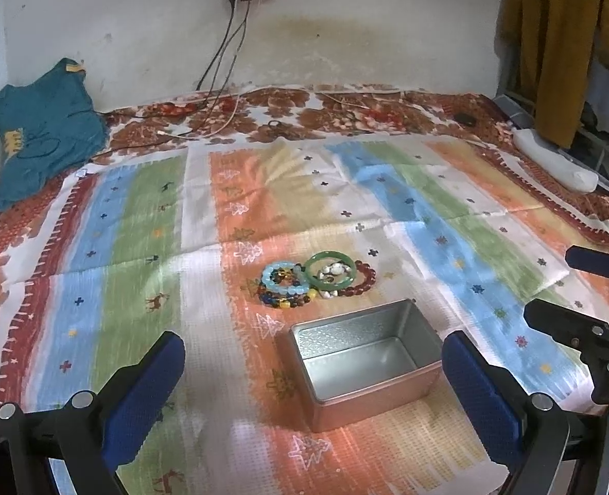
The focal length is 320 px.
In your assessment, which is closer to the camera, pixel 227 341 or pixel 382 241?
pixel 227 341

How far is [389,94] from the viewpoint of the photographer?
3.650ft

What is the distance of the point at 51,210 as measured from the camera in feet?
1.790

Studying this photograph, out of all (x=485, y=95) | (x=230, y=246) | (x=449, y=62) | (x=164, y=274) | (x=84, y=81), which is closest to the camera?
(x=164, y=274)

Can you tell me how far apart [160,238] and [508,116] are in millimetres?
1395

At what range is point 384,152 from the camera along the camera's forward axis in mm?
824

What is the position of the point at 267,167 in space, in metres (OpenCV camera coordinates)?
(-0.083, -0.181, 0.701)

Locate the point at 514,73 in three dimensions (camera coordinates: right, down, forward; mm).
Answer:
(1003, -840, 1101)

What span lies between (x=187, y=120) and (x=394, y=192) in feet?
2.219

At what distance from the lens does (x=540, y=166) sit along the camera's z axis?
0.893 metres

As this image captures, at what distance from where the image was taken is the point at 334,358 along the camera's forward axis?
0.341m

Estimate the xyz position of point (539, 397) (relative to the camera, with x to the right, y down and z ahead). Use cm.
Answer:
(6.4, 4.1, 6.1)

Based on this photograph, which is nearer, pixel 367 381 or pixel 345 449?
pixel 345 449

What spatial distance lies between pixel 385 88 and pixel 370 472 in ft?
4.138

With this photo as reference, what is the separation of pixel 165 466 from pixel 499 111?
1.525m

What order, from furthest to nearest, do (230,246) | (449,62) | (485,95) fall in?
(485,95) → (449,62) → (230,246)

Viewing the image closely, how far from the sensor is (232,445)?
25.1 centimetres

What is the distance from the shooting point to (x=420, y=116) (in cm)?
103.8

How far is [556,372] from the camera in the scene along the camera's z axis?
30.7 cm

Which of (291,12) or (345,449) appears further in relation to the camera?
(291,12)

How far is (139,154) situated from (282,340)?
67.7cm

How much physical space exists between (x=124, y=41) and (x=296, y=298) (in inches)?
41.91

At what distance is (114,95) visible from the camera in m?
0.903
